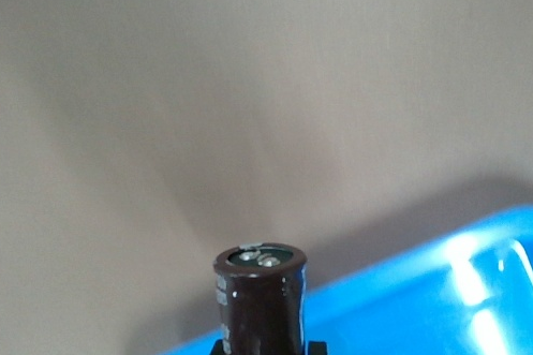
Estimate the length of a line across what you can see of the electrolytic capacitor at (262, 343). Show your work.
True size ~ 2.6 cm
Opposite edges: (223, 344), (305, 343)
Size in the image = sqrt((305 - 223)**2 + (344 - 343)**2) = 82 px
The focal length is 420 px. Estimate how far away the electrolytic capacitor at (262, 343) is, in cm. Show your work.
Depth = focal length * true size / size in the image = 420 * 2.6 / 82 = 13.3 cm
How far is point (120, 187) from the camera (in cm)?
23.0
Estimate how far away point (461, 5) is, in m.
0.190
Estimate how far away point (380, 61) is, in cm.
20.0
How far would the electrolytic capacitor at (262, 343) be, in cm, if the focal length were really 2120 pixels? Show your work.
Depth = focal length * true size / size in the image = 2120 * 2.6 / 82 = 67.2 cm
